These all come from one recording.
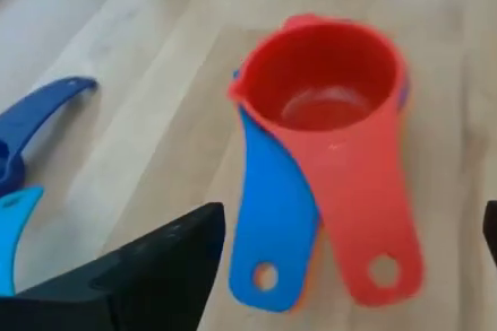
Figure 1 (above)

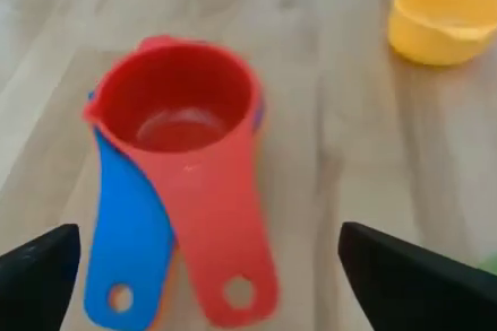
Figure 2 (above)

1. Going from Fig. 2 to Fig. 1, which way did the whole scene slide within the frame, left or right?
right
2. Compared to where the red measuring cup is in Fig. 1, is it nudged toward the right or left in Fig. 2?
left
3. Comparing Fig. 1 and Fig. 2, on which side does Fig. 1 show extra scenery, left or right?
left
